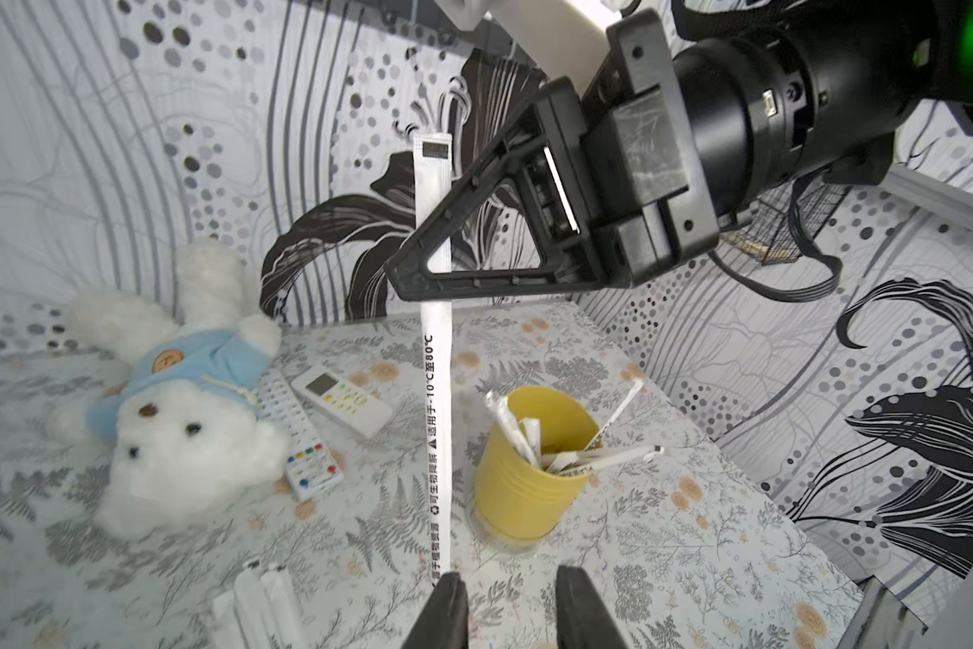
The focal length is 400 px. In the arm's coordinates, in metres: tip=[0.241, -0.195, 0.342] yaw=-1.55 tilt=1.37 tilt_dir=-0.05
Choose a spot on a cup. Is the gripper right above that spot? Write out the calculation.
Cup: at (517, 497)
Going straight down, the gripper lands: below the picture
Error right in the picture ≈ 0.085 m
Error up in the picture ≈ 0.172 m
Picture right, in the arm's axes = (cos(yaw), sin(yaw)) = (cos(-1.55), sin(-1.55)) = (0.021, -1.000)
Picture up, in the arm's axes = (-sin(yaw), cos(yaw)) = (1.000, 0.021)
Move = error right × picture right + error up × picture up = 0.085 × (0.021, -1.000) + 0.172 × (1.000, 0.021) = (0.174, -0.081) m
Target = tip + move = (0.241, -0.195) + (0.174, -0.081) = (0.415, -0.276) m
Distance to move = √(0.174² + (-0.081)²) = 0.192 m
Lined up (within 0.02 m)? 0.192 ≥ 0.02, so no
